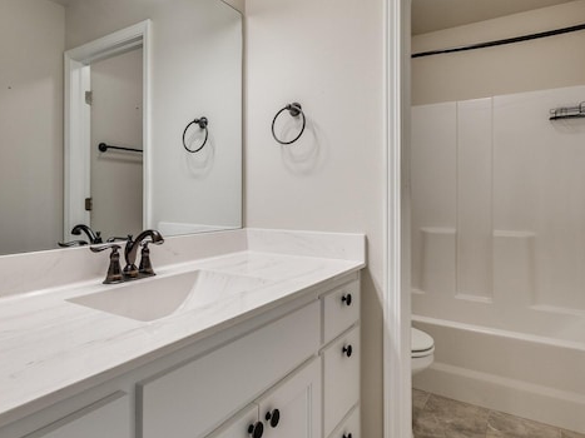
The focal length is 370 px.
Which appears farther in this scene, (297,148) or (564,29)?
(564,29)

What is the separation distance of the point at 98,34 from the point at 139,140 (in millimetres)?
352

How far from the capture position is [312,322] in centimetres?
106

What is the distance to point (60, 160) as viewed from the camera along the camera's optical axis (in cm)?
101

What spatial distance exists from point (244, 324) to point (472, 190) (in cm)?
239

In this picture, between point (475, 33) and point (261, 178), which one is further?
point (475, 33)

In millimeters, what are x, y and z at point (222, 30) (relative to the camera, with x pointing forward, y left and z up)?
(1567, 310, 828)

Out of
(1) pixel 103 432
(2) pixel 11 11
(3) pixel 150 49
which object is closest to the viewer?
(1) pixel 103 432

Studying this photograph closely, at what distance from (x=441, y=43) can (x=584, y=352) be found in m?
2.22

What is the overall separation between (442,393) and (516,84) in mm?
2098

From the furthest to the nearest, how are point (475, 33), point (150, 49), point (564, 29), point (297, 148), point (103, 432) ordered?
point (475, 33) > point (564, 29) > point (297, 148) > point (150, 49) > point (103, 432)

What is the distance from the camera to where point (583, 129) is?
2.40m

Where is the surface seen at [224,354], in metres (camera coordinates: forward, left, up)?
(0.74, 0.14, -0.27)

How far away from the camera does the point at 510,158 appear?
2603 mm

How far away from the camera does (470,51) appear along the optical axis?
2.72 meters

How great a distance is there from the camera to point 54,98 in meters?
0.99

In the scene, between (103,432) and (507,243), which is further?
(507,243)

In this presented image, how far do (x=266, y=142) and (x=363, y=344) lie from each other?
2.97 ft

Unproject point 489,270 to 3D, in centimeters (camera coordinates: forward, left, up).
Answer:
(268, -136, -35)

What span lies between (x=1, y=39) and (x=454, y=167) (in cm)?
269

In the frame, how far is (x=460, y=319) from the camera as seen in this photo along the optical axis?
2.71 m

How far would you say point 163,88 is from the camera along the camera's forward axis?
1.36 m

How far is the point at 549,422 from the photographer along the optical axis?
205 centimetres
